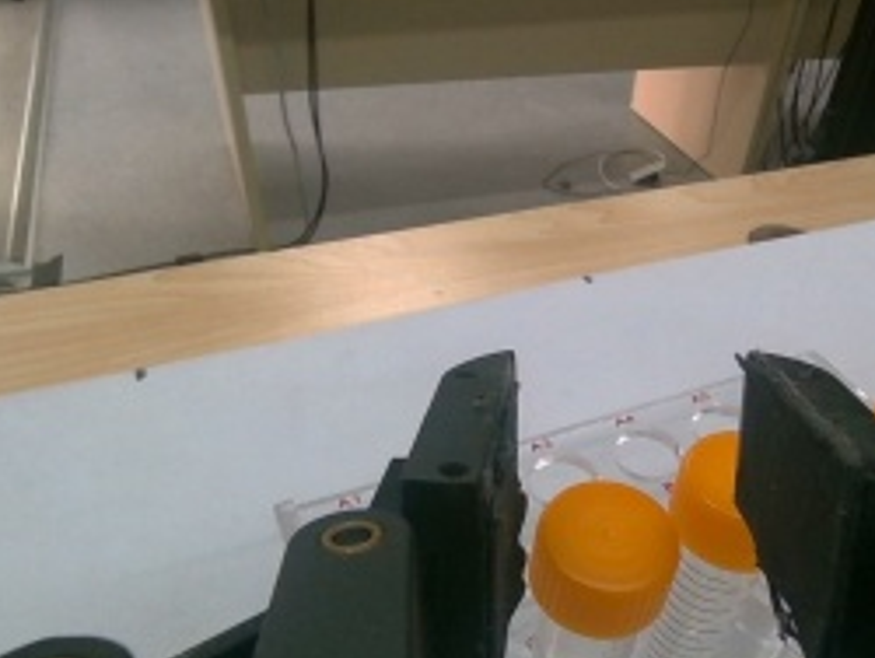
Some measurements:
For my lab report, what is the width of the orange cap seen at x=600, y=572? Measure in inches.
It measures about 0.8 in.
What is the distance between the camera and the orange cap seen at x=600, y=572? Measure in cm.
About 10.2 cm.
